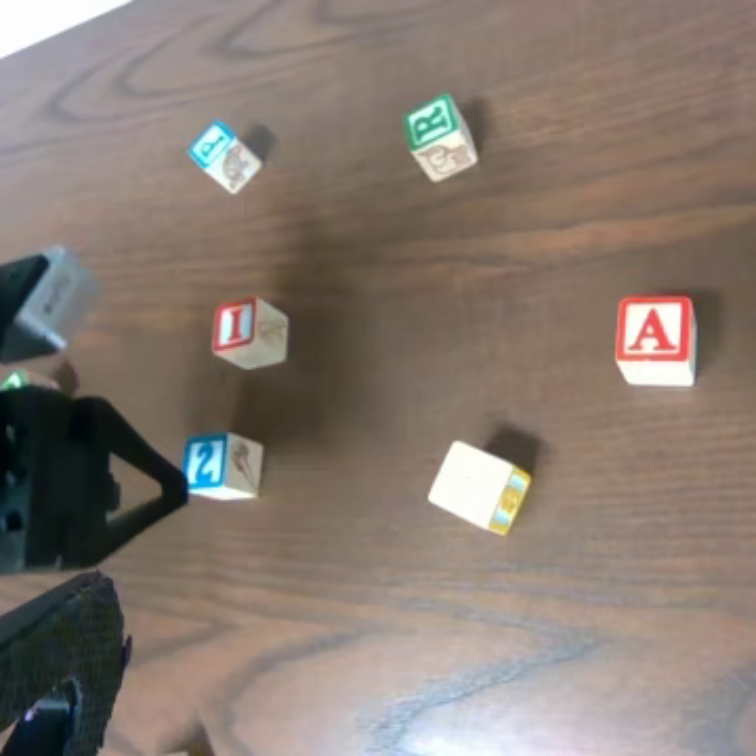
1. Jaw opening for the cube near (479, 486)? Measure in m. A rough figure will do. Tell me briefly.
About 0.04 m across.
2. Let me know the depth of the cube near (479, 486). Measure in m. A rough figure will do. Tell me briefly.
The depth is 0.30 m.
